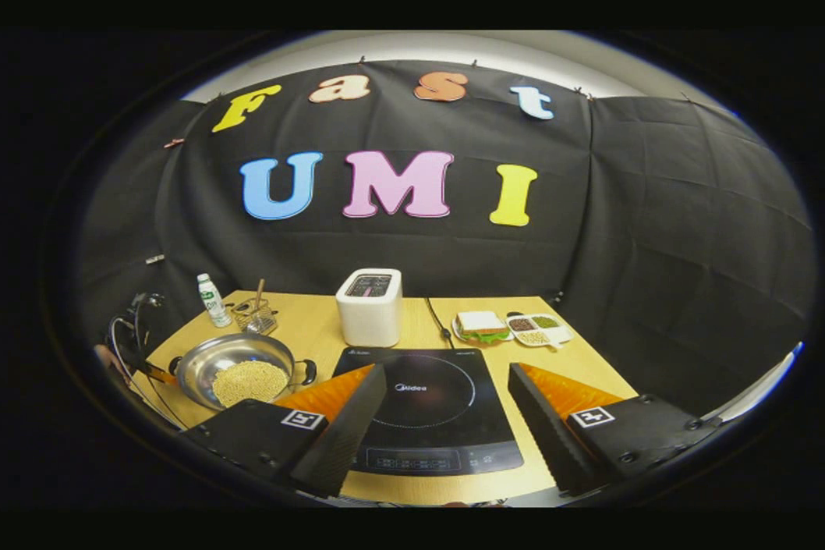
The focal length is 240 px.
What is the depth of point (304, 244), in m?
0.702
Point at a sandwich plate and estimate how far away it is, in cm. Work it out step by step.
Location: (480, 324)
Edge pixels: (454, 328), (508, 328)
Size in the image = 508 - 454 = 54 px
Actual size ≈ 12.2 cm
Distance from the camera = focal length · actual size / size in the image = 240 · 12.2 / 54 = 54.2 cm
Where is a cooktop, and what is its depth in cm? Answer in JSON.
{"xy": [429, 409], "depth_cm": 28.7}
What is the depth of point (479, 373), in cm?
37.4
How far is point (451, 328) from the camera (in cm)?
58.7
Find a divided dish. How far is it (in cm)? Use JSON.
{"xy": [538, 329], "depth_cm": 56.4}
